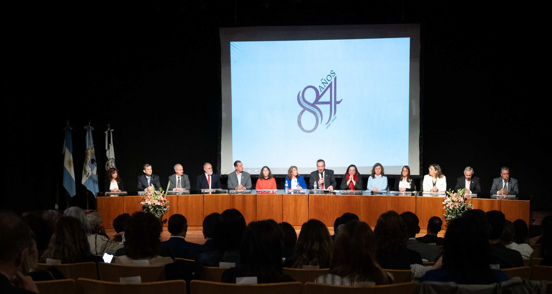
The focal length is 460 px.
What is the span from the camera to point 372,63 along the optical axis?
28.9 feet

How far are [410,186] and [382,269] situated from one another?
596 centimetres

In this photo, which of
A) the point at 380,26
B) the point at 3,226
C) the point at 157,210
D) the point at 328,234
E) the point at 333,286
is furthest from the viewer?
the point at 380,26

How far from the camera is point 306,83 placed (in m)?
9.00

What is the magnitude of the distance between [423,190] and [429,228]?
3.59 m

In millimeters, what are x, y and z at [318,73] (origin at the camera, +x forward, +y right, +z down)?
(8938, 822, -1406)

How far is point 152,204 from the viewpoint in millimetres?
6762

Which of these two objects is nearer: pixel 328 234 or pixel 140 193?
pixel 328 234

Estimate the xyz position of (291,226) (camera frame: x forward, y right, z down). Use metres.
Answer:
(3.70, 0.12, 0.63)

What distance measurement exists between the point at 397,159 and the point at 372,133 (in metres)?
0.69

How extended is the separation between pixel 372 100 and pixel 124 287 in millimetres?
7277

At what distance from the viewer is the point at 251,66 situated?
9094 mm

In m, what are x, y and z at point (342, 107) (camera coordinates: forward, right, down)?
(8.94, 1.28, -0.76)

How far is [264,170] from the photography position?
8242 millimetres

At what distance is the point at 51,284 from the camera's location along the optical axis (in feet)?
7.21

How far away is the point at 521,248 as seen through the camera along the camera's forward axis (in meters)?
3.69

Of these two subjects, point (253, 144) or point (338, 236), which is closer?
point (338, 236)

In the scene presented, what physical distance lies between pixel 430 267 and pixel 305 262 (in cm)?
72

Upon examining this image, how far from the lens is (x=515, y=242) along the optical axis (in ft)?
13.5

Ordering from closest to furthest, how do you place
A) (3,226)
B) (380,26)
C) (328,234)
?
(3,226) < (328,234) < (380,26)

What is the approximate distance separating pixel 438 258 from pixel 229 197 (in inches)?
207

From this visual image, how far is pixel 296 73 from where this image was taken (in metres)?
9.01

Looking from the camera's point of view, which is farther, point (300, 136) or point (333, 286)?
point (300, 136)
